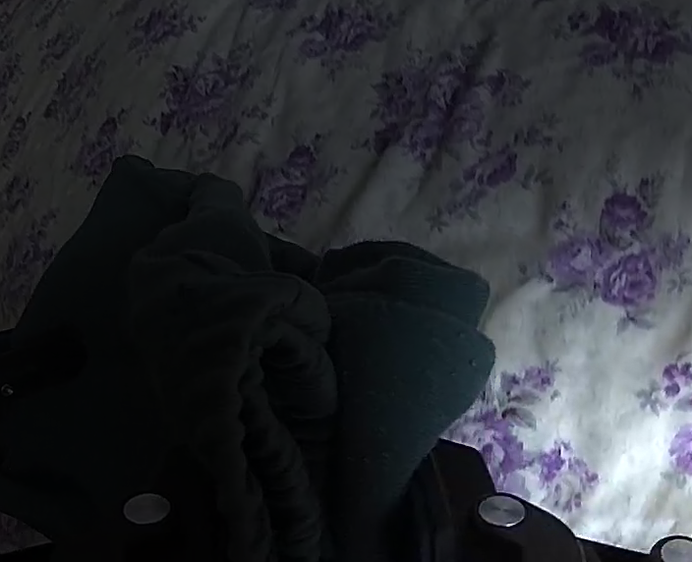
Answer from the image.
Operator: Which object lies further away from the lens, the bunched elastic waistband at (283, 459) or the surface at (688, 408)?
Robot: The surface at (688, 408).
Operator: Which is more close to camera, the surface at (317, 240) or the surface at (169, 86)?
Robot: The surface at (317, 240).
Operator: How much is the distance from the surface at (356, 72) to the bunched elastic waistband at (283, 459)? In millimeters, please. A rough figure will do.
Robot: 256 mm.
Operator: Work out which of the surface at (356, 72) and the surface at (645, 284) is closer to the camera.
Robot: The surface at (645, 284).
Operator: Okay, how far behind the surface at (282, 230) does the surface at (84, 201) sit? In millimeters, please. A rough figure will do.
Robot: 69 mm.
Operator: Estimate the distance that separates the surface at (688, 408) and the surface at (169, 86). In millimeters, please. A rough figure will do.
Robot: 348 mm.
